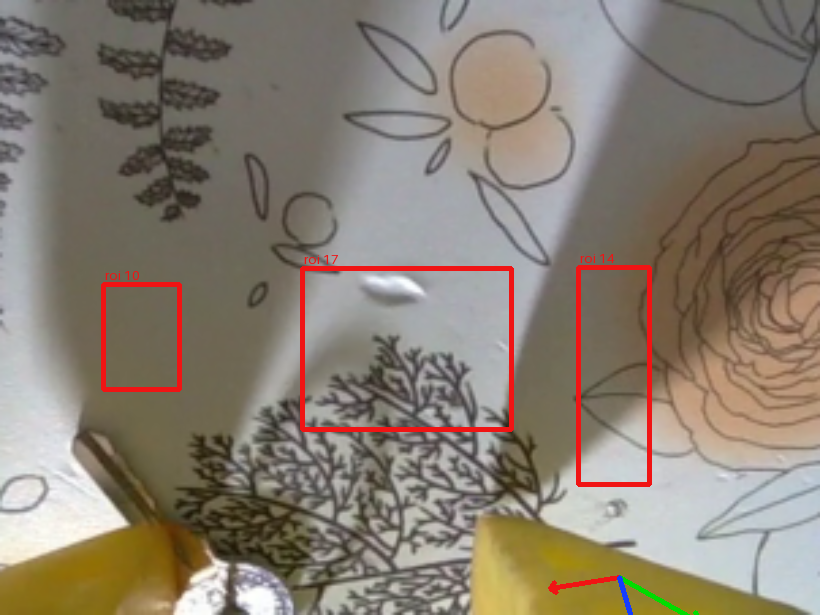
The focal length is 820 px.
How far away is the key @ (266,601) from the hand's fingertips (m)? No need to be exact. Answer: 0.01m.
